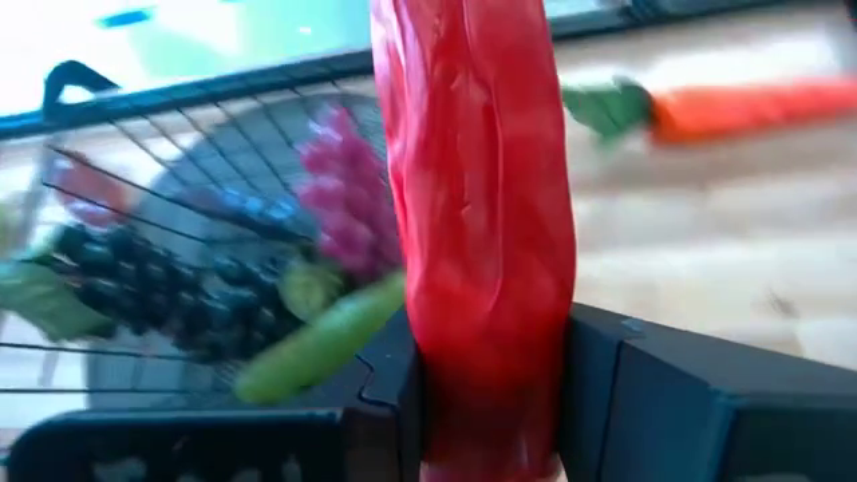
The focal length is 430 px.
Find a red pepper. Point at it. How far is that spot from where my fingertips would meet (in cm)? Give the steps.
Where the fingertips would meet: at (477, 315), depth ≈ 10.9 cm
Red pepper: at (476, 228), depth ≈ 7.4 cm
Forward = object depth - fingertip depth = 7.4 - 10.9 = -3.5 cm
Right of the fingertips ≈ -0.4 cm
Down from the fingertips ≈ -2.1 cm
Distance = √(forward² + right² + down²) = √((-3.5)² + (-0.4)² + (-2.1)²) = 4.1 cm
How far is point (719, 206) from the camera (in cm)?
30.6
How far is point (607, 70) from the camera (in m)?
0.358
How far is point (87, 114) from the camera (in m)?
0.481
